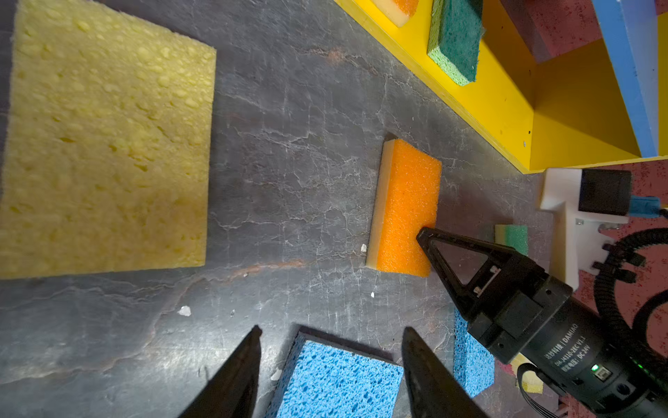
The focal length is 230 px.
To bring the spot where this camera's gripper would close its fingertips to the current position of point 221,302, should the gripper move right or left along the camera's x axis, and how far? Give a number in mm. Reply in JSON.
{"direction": "left", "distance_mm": 70}

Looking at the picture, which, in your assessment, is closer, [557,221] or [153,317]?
[153,317]

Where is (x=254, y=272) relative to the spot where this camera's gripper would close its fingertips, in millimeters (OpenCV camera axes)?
(-53, -8, 70)

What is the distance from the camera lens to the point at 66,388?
115mm

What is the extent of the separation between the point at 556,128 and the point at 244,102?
1.633ft

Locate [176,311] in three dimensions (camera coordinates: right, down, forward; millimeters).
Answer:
(-92, 58, 139)

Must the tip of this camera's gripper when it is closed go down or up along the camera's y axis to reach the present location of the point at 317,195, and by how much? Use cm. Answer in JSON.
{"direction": "up", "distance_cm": 6.0}

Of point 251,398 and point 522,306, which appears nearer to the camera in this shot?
point 251,398

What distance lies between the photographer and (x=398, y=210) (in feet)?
0.716

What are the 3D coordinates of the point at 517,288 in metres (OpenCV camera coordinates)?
(0.141, 0.058, 0.178)

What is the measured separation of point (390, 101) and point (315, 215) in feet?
0.459

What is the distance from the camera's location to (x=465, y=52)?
0.866ft

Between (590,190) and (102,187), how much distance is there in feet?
0.993

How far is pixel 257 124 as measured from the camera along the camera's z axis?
167 millimetres

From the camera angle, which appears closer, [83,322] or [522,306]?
[83,322]

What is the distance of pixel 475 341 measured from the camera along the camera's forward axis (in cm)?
29.9

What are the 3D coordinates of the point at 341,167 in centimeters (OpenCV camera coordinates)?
(0.9, -3.3, 20.7)

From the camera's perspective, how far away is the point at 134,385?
5.05 inches

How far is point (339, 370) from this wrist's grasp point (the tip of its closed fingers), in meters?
0.116

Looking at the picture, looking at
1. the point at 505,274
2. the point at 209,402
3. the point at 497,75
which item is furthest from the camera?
the point at 497,75

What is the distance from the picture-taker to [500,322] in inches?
6.41

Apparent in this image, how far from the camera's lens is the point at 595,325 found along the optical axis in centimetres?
16.1

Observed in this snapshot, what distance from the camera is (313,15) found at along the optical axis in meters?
0.194

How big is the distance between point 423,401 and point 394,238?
0.145 metres

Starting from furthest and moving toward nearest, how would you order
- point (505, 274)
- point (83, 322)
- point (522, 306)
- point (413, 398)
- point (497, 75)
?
point (497, 75) > point (505, 274) > point (522, 306) > point (83, 322) > point (413, 398)

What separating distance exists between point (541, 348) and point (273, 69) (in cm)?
26.8

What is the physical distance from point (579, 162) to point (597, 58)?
0.153 meters
